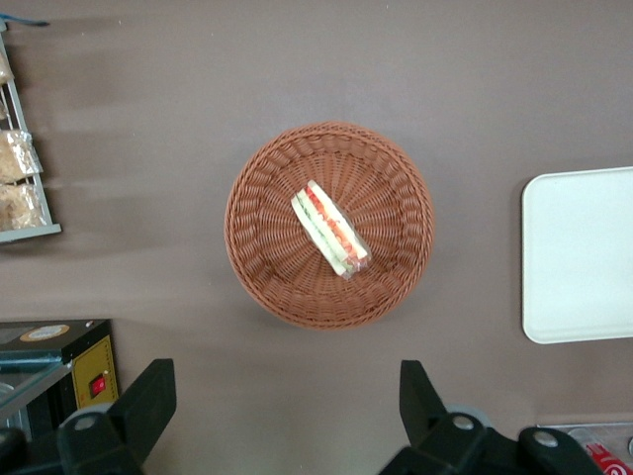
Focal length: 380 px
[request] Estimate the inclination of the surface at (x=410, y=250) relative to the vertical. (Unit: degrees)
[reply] 31
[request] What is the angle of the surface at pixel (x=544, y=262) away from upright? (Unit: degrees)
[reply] 90
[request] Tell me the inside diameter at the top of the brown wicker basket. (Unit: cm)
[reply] 27.4
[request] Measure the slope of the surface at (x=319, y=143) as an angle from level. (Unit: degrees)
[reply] 61
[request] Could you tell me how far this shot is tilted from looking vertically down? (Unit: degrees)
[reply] 8
